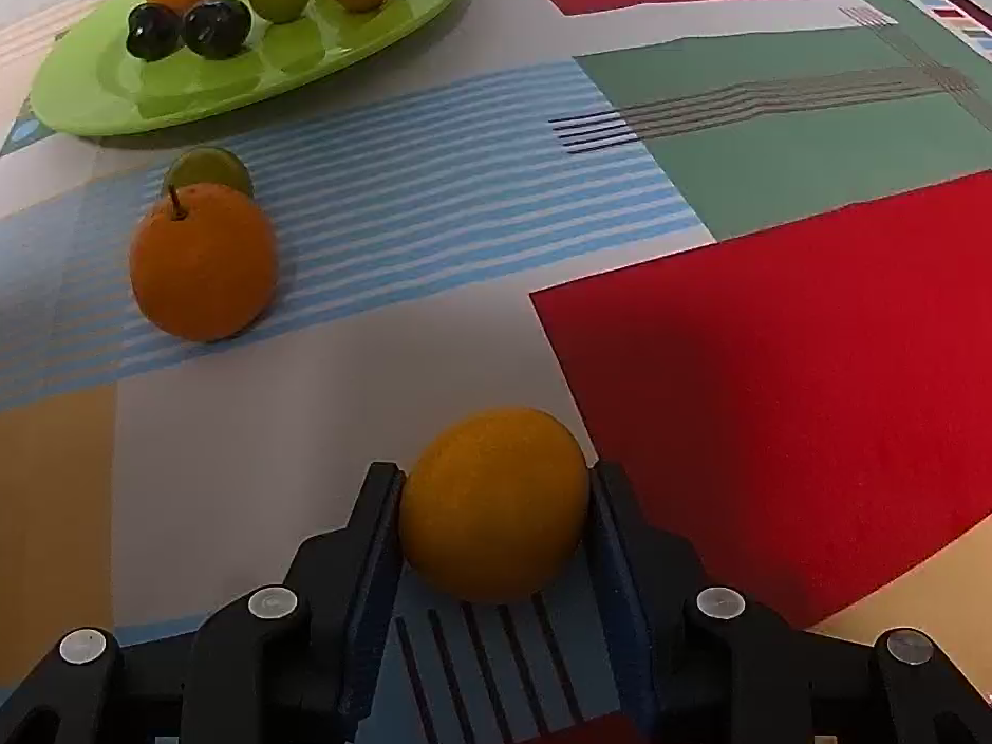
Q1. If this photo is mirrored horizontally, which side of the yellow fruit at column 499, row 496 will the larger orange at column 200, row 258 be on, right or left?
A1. Right.

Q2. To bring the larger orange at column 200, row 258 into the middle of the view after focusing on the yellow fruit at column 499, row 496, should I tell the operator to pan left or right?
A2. Left.

